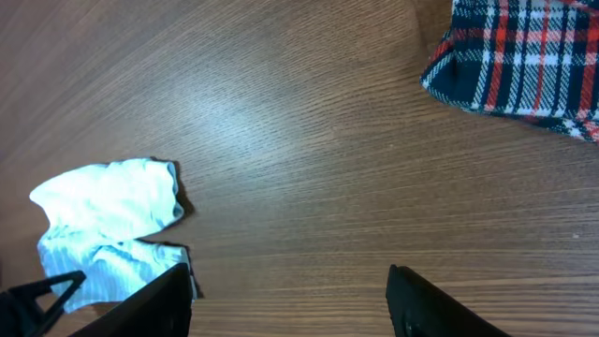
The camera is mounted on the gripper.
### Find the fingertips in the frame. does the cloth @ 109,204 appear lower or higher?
Higher.

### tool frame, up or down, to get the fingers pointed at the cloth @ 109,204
Down.

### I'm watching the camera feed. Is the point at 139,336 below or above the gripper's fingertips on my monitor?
Below.

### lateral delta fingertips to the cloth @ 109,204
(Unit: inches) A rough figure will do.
9in left.

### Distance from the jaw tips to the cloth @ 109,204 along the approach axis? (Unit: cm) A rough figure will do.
25cm.

